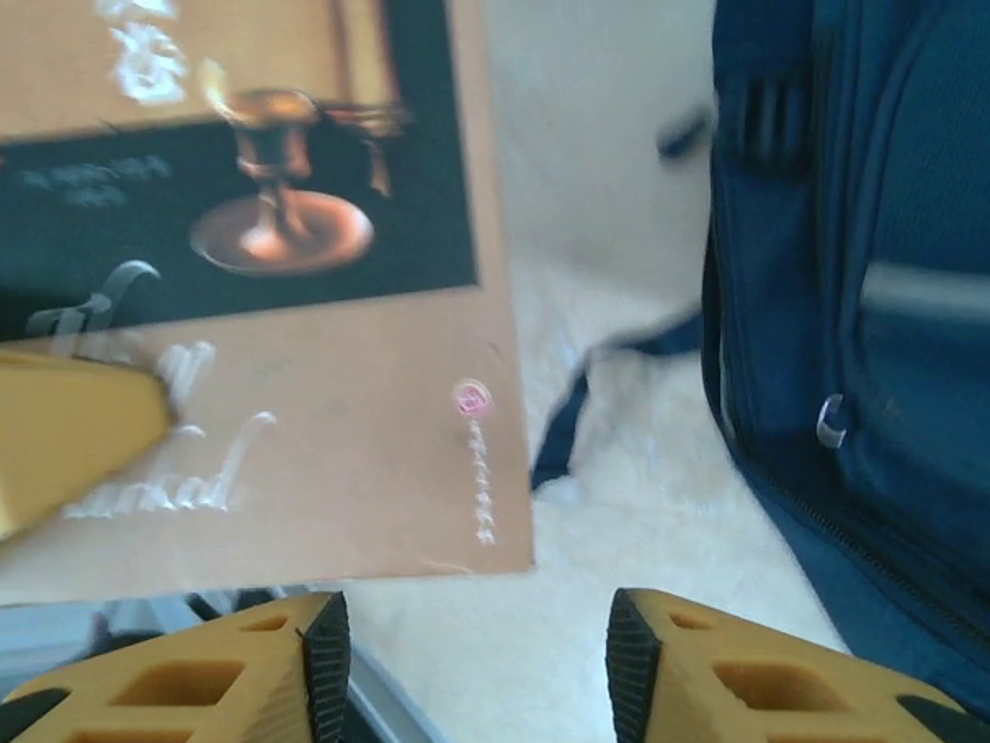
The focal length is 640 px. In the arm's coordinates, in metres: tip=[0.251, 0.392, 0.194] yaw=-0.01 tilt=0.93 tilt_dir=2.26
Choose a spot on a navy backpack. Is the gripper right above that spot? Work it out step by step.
Navy backpack: at (871, 327)
Where the gripper would land: (796, 567)
Gap right in the image: about 0.033 m
Gap up in the image: about 0.072 m
Image right, in the arm's axes = (cos(yaw), sin(yaw)) = (cos(-0.01), sin(-0.01)) = (1.000, -0.010)
Image up, in the arm's axes = (-sin(yaw), cos(yaw)) = (0.010, 1.000)
Move = gap right * image right + gap up * image up = 0.033 * (1.000, -0.010) + 0.072 * (0.010, 1.000) = (0.034, 0.072) m
Target = tip + move = (0.251, 0.392) + (0.034, 0.072) = (0.285, 0.464) m
Distance to move = sqrt(0.034^2 + 0.072^2) = 0.080 m
Lined up (within 0.02 m)? 0.080 >= 0.02, so no
